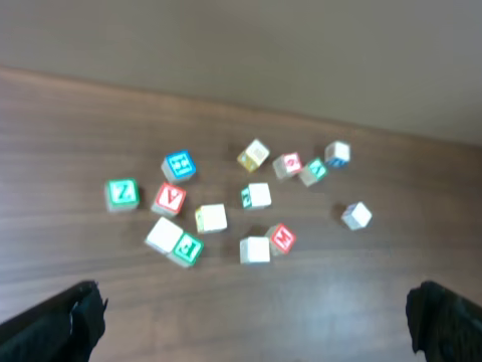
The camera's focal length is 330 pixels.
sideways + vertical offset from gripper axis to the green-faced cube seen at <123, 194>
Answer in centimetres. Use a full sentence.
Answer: To line the gripper up with the green-faced cube seen at <123, 194> in its own frame, it should move 15.9 cm to the left and 10.6 cm down.
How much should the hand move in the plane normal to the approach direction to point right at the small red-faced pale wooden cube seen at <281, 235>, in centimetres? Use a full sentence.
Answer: The in-plane displacement from the gripper axis to the small red-faced pale wooden cube seen at <281, 235> amounts to 2.9 cm to the right and 19.1 cm down.
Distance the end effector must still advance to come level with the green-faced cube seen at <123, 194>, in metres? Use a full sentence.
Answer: Along the tool axis, the green-faced cube seen at <123, 194> sits beyond the tool tip by 0.259 m.
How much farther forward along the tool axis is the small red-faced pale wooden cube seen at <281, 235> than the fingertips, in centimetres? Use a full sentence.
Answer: Ignoring sideways offset, the small red-faced pale wooden cube seen at <281, 235> is ahead of the fingertips along the gripper's pointing direction by 29.9 cm.
